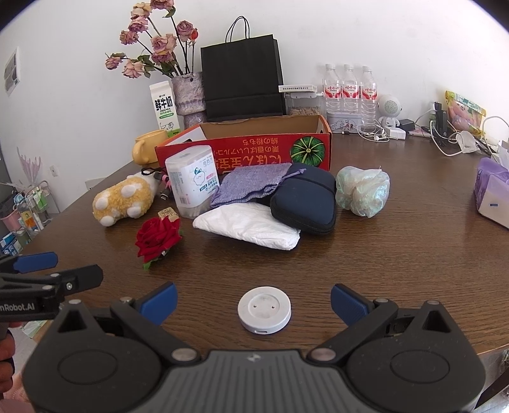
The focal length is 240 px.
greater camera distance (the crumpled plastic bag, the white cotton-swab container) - the white cotton-swab container
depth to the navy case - 24.8 cm
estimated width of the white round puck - 4.1 cm
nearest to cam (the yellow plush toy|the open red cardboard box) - the yellow plush toy
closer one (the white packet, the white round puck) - the white round puck
